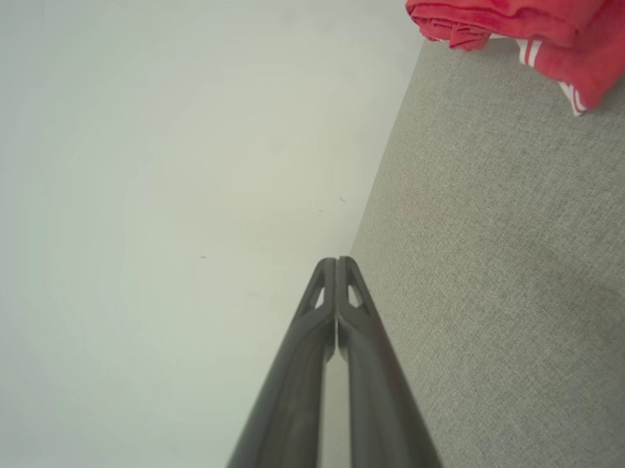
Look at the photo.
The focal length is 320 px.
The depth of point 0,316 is 519 mm.
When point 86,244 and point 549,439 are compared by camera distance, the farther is point 86,244.
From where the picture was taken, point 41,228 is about 490 mm away.
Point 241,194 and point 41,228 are 284 mm apart.
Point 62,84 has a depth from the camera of 435 mm.
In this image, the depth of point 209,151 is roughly 485 mm.
